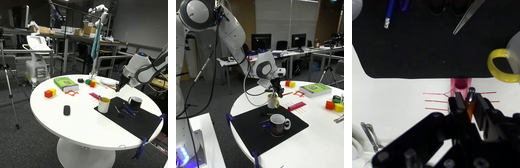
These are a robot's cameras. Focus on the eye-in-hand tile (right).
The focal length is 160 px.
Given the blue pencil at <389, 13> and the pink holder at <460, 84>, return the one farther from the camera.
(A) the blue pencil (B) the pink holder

(B) the pink holder

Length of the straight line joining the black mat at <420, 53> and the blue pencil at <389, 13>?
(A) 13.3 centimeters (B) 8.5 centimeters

(B) 8.5 centimeters

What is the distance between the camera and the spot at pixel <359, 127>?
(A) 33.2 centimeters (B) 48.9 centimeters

(B) 48.9 centimeters

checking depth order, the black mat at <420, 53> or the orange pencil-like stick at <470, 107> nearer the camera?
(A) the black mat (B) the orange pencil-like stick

(B) the orange pencil-like stick

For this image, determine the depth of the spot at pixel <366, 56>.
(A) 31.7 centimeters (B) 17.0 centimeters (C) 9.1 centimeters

(A) 31.7 centimeters

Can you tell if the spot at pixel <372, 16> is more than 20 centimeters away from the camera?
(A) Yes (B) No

(A) Yes

